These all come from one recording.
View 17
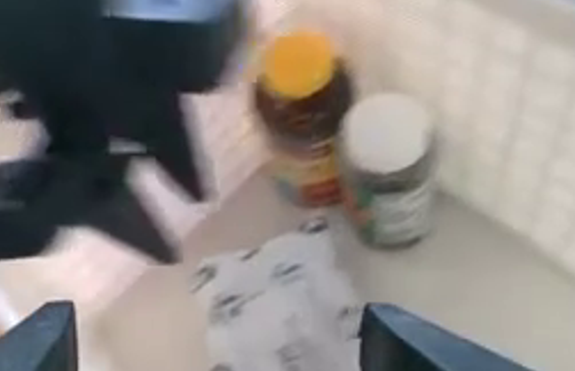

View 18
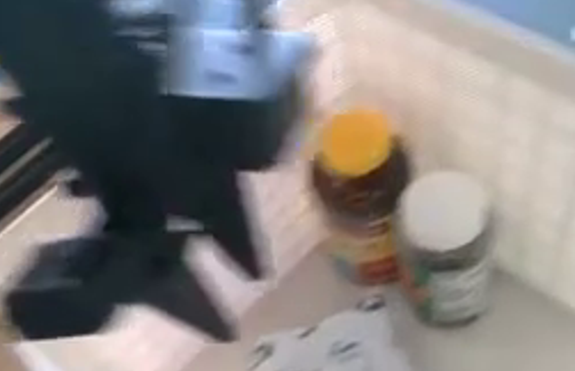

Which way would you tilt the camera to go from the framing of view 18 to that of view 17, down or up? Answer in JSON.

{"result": "down"}

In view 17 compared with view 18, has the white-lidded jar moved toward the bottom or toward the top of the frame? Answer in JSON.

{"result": "toward the top"}

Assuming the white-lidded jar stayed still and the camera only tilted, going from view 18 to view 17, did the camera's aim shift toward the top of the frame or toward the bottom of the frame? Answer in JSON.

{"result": "toward the bottom of the frame"}

